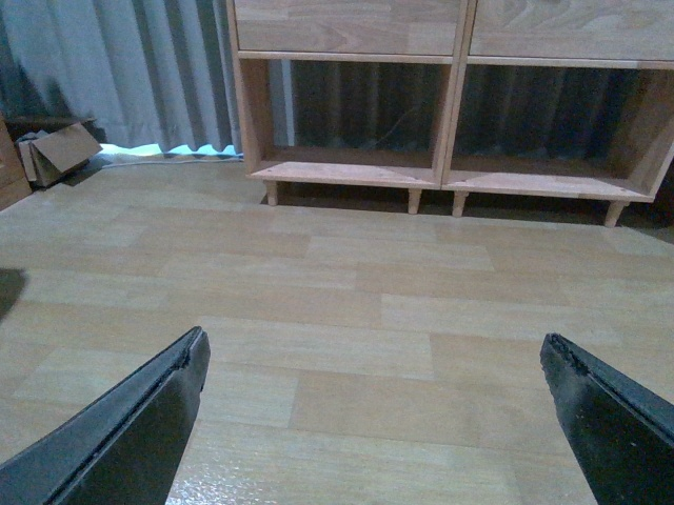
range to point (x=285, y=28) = 1064 mm.
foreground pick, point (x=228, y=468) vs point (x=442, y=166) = Point (x=228, y=468).
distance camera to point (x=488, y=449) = 641 mm.
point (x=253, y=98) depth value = 1279 mm.
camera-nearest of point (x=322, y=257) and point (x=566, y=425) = Point (x=566, y=425).
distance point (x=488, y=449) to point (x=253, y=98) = 1121 mm.
